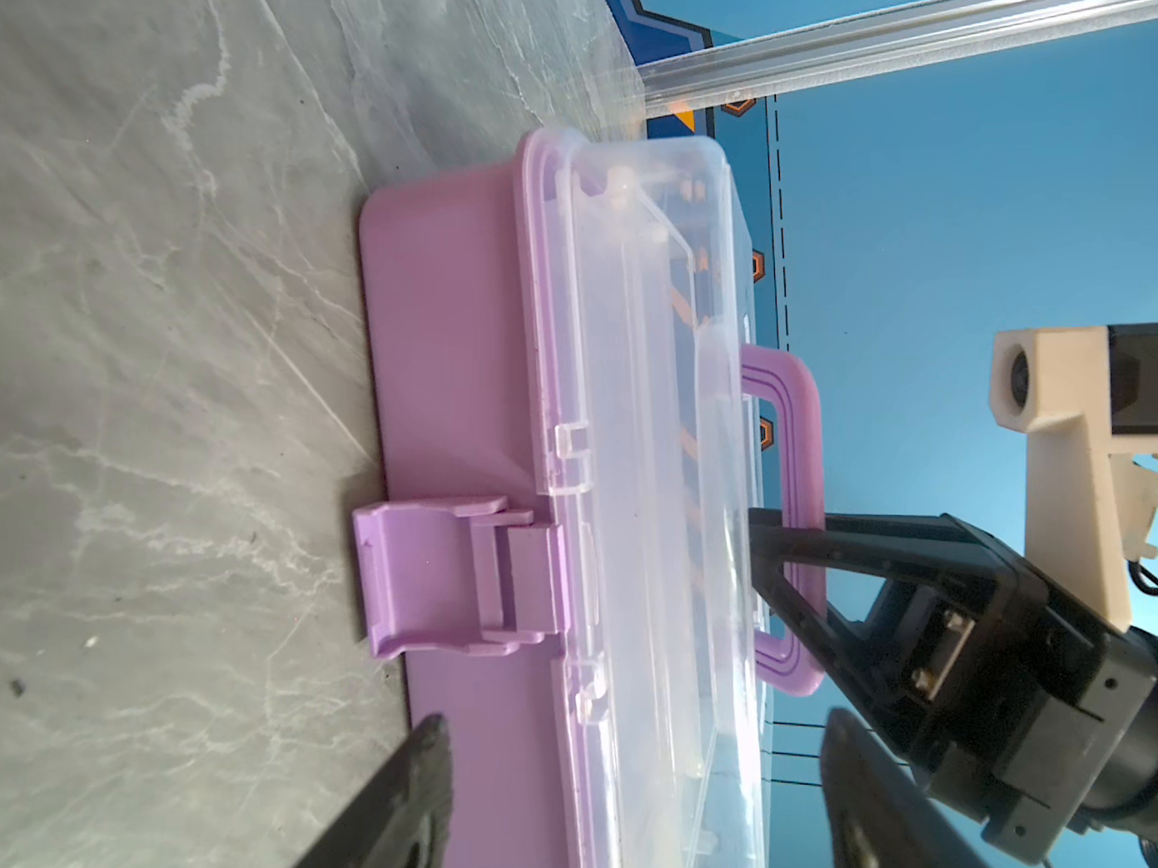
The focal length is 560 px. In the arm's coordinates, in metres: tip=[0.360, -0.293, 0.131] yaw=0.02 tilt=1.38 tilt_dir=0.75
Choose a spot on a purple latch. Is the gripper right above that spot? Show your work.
Purple latch: at (436, 577)
Going straight down, the gripper lands at: (117, 712)
Gap right in the image ~ 0.067 m
Gap up in the image ~ 0.026 m
Image right, in the arm's axes = (cos(yaw), sin(yaw)) = (cos(0.02), sin(0.02)) = (1.000, 0.020)
Image up, in the arm's axes = (-sin(yaw), cos(yaw)) = (-0.020, 1.000)
Move = gap right * image right + gap up * image up = 0.067 * (1.000, 0.020) + 0.026 * (-0.020, 1.000) = (0.066, 0.027) m
New position = tip + move = (0.360, -0.293) + (0.066, 0.027) = (0.426, -0.266) m
Length of the move = sqrt(0.066**2 + 0.027**2) = 0.071 m
Lined up (within 0.02 m)? 0.071 >= 0.02, so no
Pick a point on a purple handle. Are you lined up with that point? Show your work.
Purple handle: at (802, 419)
Going straight down, the gripper lands at: (117, 712)
Gap right in the image ~ 0.098 m
Gap up in the image ~ 0.076 m
Image right, in the arm's axes = (cos(yaw), sin(yaw)) = (cos(0.02), sin(0.02)) = (1.000, 0.020)
Image up, in the arm's axes = (-sin(yaw), cos(yaw)) = (-0.020, 1.000)
Move = gap right * image right + gap up * image up = 0.098 * (1.000, 0.020) + 0.076 * (-0.020, 1.000) = (0.096, 0.078) m
New position = tip + move = (0.360, -0.293) + (0.096, 0.078) = (0.456, -0.215) m
Length of the move = sqrt(0.096**2 + 0.078**2) = 0.124 m
Lined up (within 0.02 m)? 0.124 >= 0.02, so no
